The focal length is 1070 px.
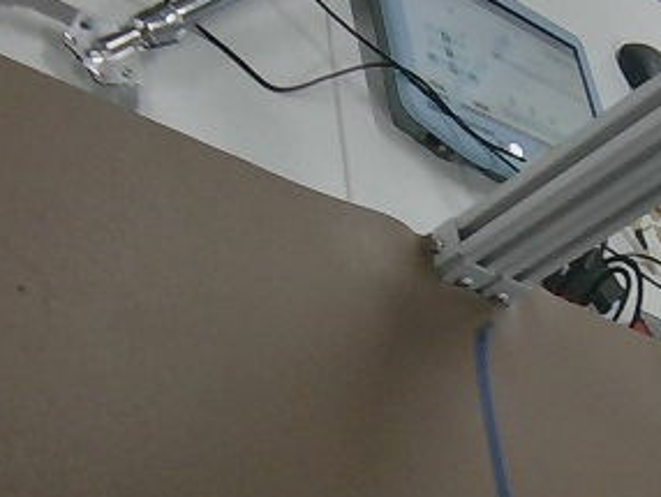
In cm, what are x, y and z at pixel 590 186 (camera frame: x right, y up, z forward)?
(14.1, 3.4, 57.8)

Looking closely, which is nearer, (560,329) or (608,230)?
(608,230)

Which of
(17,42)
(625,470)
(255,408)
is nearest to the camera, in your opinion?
(255,408)

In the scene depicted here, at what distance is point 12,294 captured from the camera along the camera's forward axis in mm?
441

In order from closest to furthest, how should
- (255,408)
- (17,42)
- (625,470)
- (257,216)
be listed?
1. (255,408)
2. (257,216)
3. (17,42)
4. (625,470)

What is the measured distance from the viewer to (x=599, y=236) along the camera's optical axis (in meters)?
0.609

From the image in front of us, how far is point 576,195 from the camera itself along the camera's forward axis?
1.918 ft

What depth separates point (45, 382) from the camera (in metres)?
0.437

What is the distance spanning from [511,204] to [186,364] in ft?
0.735

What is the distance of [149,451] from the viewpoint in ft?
1.515

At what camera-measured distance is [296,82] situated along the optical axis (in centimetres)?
83.1

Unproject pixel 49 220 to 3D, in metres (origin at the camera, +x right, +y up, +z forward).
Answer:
(-0.116, 0.011, 0.468)

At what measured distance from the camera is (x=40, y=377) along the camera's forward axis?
436 millimetres

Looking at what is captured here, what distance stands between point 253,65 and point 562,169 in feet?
0.949

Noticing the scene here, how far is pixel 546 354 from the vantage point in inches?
28.49

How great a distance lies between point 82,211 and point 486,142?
53.4 centimetres

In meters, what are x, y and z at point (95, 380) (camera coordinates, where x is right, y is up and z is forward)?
(-0.096, -0.055, 0.456)

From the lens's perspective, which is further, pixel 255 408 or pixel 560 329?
pixel 560 329

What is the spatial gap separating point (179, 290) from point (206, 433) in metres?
0.068

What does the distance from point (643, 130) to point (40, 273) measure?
11.76 inches

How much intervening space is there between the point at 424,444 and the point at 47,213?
9.88 inches

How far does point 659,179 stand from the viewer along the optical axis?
22.17 inches
